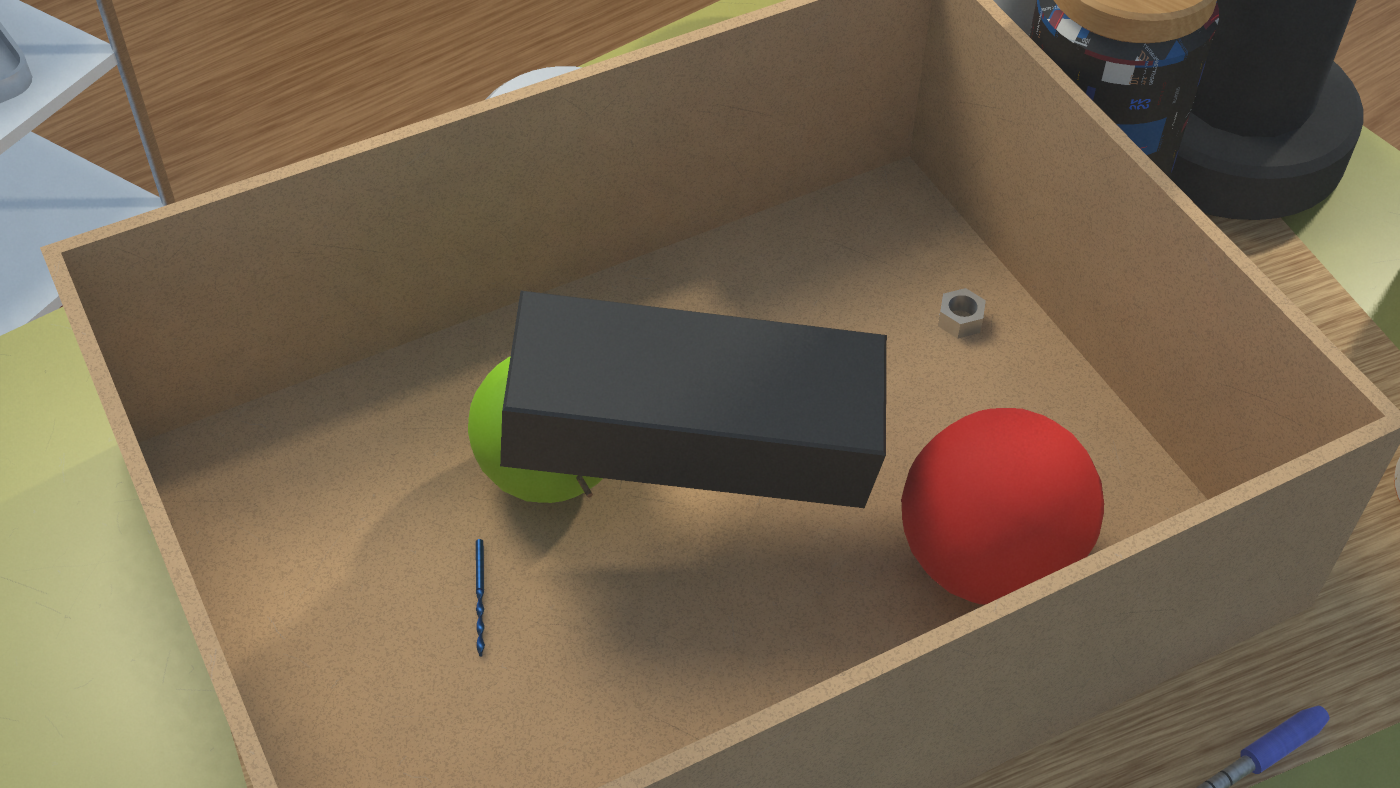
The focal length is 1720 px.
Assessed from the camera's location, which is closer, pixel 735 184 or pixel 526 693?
pixel 526 693

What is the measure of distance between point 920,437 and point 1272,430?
0.484ft

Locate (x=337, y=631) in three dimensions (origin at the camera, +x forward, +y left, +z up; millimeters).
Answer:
(676, 142, -93)

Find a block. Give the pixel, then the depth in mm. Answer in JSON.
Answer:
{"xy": [695, 400], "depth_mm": 627}

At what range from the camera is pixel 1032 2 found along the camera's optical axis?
79.9cm

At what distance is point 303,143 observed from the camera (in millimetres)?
2018

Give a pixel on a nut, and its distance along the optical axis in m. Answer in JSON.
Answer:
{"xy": [962, 304], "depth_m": 0.782}

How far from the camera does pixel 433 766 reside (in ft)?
2.099

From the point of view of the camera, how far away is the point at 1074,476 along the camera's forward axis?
640 millimetres

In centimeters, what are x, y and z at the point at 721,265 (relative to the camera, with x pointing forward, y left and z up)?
(80.2, -1.0, 6.0)

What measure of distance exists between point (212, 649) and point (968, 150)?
1.391ft

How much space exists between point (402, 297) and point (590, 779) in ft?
0.763

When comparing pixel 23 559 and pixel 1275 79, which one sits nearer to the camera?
pixel 23 559

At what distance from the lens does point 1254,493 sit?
0.578 metres

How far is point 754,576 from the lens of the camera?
69.4cm

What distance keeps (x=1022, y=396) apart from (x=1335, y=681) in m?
0.175

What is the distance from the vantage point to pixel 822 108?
0.792 m

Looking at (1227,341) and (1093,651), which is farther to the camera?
(1227,341)

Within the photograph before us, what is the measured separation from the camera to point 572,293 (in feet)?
2.591
